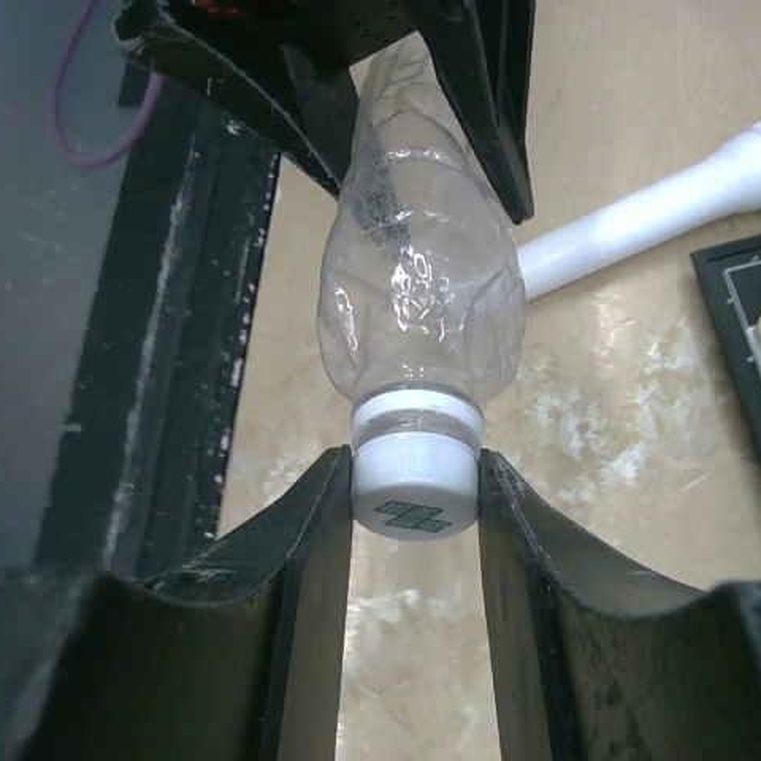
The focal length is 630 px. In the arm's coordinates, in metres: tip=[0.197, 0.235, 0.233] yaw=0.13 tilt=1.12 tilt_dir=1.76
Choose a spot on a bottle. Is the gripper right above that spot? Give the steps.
Bottle: at (422, 302)
Going straight down, the gripper lands at: (417, 465)
Gap right in the image ≈ 0.002 m
Gap up in the image ≈ 0.039 m
Image right, in the arm's axes = (cos(yaw), sin(yaw)) = (cos(0.13), sin(0.13)) = (0.992, 0.130)
Image up, in the arm's axes = (-sin(yaw), cos(yaw)) = (-0.130, 0.992)
Move = gap right × image right + gap up × image up = 0.002 × (0.992, 0.130) + 0.039 × (-0.130, 0.992) = (-0.003, 0.039) m
Target = tip + move = (0.197, 0.235) + (-0.003, 0.039) = (0.194, 0.274) m
Distance to move = √((-0.003)² + 0.039²) = 0.039 m
Lined up (within 0.02 m)? 0.039 ≥ 0.02, so no
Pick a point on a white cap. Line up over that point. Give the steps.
White cap: at (416, 476)
Going straight down, the gripper lands at: (417, 465)
Gap right in the image ≈ 0.001 m
Gap up in the image ≈ -0.004 m
Image right, in the arm's axes = (cos(yaw), sin(yaw)) = (cos(0.13), sin(0.13)) = (0.992, 0.130)
Image up, in the arm's axes = (-sin(yaw), cos(yaw)) = (-0.130, 0.992)
Move = gap right × image right + gap up × image up = 0.001 × (0.992, 0.130) + (-0.004) × (-0.130, 0.992) = (0.002, -0.004) m
Target = tip + move = (0.197, 0.235) + (0.002, -0.004) = (0.199, 0.231) m
Distance to move = √(0.002² + (-0.004)²) = 0.004 m
Lined up already (within 0.02 m)? 0.004 < 0.02, so yes
